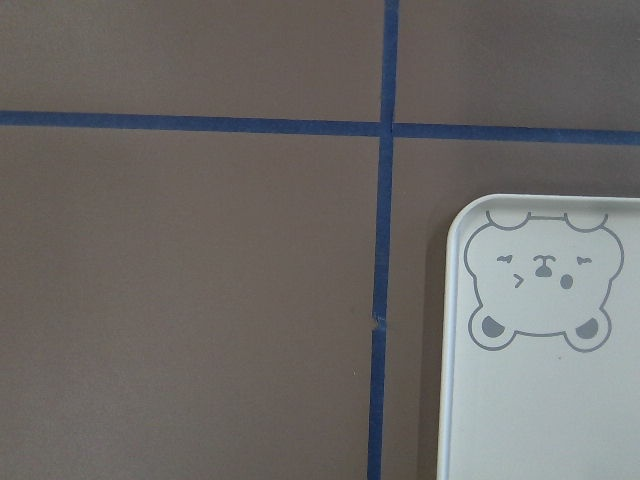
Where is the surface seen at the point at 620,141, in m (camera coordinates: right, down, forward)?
(0.210, -0.071, 0.324)

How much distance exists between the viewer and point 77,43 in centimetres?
31.6

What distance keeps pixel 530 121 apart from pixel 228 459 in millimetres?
321

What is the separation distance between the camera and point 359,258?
1.073 feet

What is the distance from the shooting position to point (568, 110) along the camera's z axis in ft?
1.06

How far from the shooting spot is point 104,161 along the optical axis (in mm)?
321

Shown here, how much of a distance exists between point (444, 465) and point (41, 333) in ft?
0.98

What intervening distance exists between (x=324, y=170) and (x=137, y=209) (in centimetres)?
13.3

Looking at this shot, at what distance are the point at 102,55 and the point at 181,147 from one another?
0.08 meters

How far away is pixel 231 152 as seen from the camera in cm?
32.2

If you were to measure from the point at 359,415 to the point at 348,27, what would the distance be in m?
0.27

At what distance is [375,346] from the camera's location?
0.33 m

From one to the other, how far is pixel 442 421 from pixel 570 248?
0.496 feet

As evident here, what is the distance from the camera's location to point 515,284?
12.87 inches

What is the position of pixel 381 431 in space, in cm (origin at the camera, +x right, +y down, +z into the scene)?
(4.4, 13.6, 33.4)

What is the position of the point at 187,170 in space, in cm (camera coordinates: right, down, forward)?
(-9.2, -5.0, 32.2)

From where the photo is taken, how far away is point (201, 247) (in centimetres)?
32.5

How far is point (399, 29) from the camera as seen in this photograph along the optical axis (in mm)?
318
